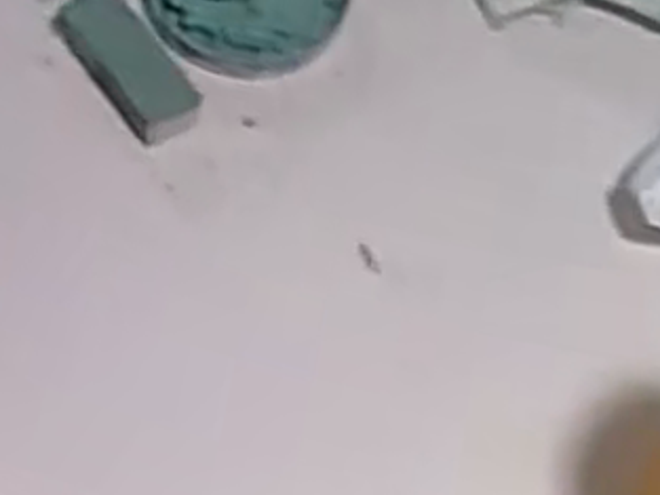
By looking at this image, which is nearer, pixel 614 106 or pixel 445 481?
pixel 445 481

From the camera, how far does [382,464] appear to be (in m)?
0.561

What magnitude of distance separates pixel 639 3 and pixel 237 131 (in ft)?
0.587

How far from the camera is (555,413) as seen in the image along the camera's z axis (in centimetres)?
57.4

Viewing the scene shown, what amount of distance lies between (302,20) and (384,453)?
0.184 metres

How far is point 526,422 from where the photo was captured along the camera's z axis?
570 millimetres

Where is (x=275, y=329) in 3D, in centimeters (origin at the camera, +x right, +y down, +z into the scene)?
(-2.0, 3.0, 57.9)

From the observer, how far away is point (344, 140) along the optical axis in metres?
0.620

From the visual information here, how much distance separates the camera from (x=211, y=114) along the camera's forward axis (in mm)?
613

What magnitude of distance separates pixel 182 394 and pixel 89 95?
0.133 metres

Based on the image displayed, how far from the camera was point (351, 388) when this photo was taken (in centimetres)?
57.3

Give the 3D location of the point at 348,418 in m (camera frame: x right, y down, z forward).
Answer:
(0.007, 0.061, 0.568)

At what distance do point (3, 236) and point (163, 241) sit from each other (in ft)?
0.199

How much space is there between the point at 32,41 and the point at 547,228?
0.218 meters

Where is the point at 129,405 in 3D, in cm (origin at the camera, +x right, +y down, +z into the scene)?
(-7.1, 5.6, 55.9)

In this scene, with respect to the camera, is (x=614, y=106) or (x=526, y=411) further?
(x=614, y=106)

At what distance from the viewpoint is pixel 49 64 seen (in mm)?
624

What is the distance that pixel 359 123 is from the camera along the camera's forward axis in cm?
62.5

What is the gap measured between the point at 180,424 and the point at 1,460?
0.063m

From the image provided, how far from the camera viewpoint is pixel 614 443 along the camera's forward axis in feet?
1.848
